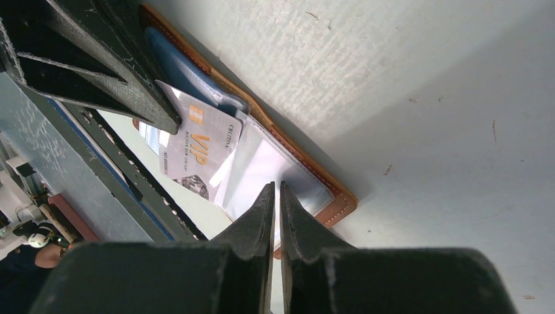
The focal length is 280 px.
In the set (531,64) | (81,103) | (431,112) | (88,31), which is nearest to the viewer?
(531,64)

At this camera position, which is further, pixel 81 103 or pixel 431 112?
pixel 81 103

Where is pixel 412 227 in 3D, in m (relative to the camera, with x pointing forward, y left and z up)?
(0.131, -0.062, -0.033)

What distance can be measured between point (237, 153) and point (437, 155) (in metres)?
0.099

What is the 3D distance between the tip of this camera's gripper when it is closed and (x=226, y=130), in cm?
4.2

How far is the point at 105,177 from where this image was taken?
35.1cm

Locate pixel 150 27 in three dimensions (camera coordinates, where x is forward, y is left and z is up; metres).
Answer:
(0.153, 0.071, 0.071)

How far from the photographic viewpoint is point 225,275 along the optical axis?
0.033 m

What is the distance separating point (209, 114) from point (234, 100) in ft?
0.058

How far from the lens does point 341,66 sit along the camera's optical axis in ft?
0.361

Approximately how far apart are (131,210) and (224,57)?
0.297m

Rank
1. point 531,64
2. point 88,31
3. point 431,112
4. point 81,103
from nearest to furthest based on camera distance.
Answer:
point 531,64 → point 431,112 → point 88,31 → point 81,103

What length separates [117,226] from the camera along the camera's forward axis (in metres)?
0.454

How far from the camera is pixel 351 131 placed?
0.123 metres

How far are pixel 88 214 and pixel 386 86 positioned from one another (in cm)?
63.2

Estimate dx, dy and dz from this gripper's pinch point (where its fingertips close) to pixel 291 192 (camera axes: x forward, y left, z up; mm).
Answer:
(-26, -7, 1)

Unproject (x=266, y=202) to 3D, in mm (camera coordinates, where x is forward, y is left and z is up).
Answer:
(112, 6, -18)

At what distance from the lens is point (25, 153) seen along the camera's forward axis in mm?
609

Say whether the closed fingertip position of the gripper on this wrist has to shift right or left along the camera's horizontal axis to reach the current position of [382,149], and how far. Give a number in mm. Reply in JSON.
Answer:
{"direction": "right", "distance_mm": 45}

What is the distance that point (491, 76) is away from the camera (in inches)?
3.34

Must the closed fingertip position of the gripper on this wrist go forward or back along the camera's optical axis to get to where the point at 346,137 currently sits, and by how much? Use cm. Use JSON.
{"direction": "back", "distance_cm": 2.3}

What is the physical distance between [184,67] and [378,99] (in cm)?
10.0

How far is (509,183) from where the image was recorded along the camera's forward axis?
0.319 ft

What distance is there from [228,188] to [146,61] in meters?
0.087

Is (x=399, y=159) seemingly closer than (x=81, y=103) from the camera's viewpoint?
Yes

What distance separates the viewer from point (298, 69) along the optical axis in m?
0.122

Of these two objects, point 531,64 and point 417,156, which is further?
point 417,156
